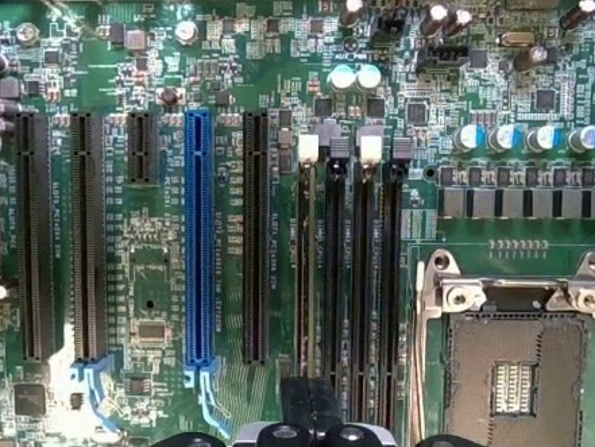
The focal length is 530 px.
Q: Measure pixel (398, 416) to pixel (530, 35), straight line. [metres]
A: 0.144 metres.
Q: Judging from the image, how far is pixel (300, 372) from pixel (506, 284)? [metres]
A: 0.081 metres.
Q: Compute the depth of pixel (506, 284) in camera coordinates. [metres]
A: 0.194 metres.
Q: Is pixel (530, 35) less than 0.4 metres out from the lens? Yes or no?
A: Yes.
Q: Pixel (258, 357) is how far from the camera? [metres]
A: 0.188 metres.
